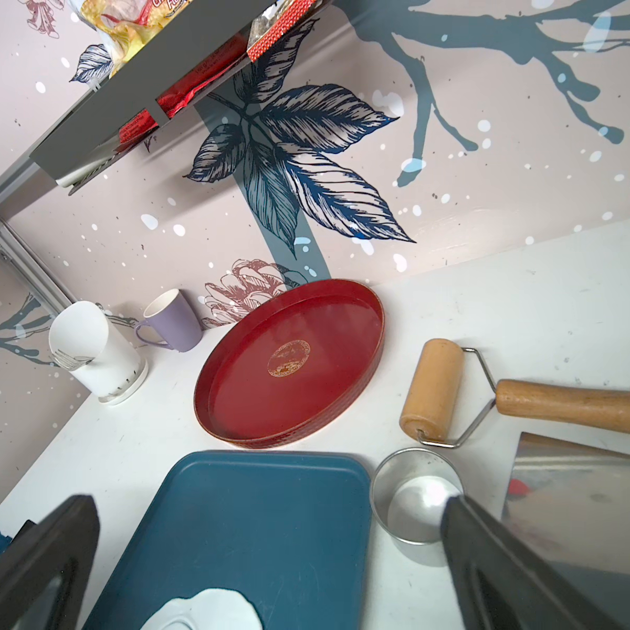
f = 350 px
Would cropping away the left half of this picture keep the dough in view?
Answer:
no
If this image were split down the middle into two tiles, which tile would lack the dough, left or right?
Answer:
right
